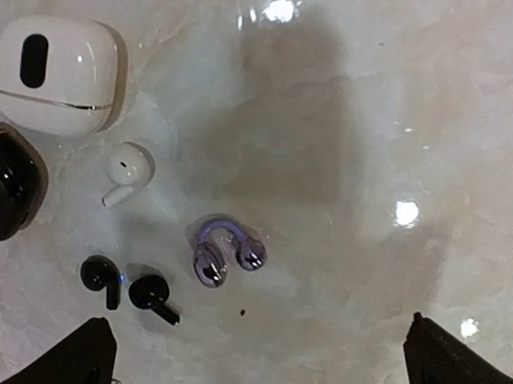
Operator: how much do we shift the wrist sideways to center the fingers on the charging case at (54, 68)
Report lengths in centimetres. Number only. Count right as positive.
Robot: -6.9
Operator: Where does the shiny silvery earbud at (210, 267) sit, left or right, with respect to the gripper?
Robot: left
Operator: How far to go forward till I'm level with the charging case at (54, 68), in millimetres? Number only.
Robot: 46
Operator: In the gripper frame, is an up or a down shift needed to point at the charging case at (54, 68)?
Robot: up
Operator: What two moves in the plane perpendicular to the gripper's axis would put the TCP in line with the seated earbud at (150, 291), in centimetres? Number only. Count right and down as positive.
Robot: [-4.9, 2.9]
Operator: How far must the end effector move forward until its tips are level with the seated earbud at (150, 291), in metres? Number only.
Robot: 0.047
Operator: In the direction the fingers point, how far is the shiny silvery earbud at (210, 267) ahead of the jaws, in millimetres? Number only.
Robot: 45
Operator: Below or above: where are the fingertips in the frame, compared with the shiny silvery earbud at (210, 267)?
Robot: below
